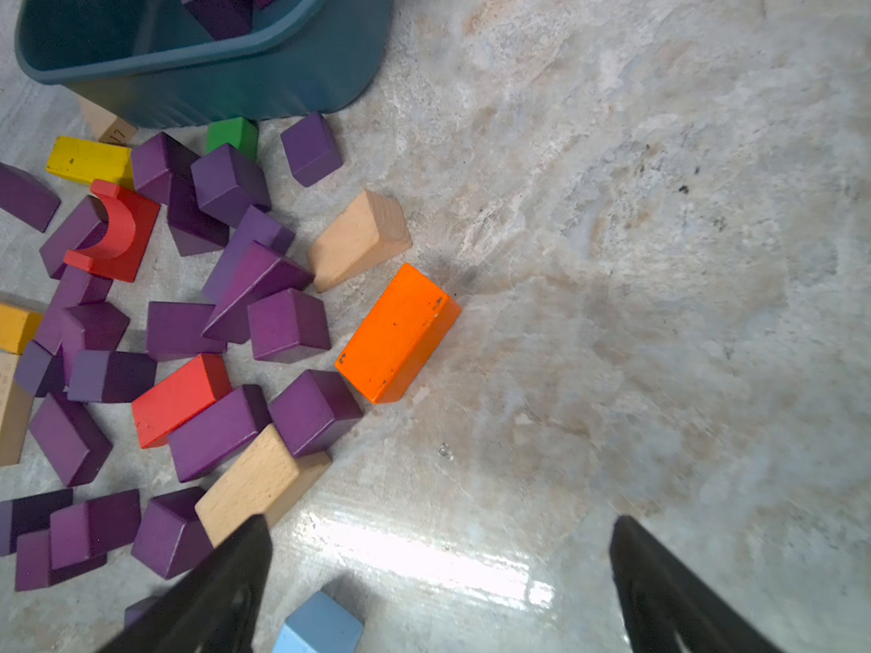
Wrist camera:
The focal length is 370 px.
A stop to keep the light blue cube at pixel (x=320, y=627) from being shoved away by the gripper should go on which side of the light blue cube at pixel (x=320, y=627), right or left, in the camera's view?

left

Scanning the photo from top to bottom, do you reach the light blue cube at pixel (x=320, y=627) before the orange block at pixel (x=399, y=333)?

no

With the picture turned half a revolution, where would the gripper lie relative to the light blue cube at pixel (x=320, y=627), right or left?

left

